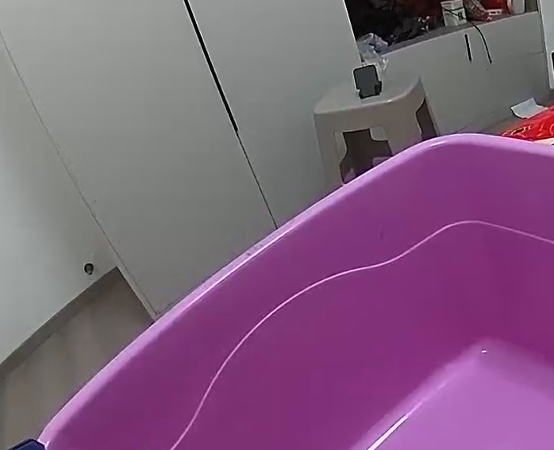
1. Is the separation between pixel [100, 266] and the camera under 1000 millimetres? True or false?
False.
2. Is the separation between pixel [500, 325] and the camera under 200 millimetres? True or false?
False.
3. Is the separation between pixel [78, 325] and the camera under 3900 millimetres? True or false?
True.
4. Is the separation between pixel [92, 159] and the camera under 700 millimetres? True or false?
False.
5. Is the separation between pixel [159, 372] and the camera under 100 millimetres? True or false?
False.
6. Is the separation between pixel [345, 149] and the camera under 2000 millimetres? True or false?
True.
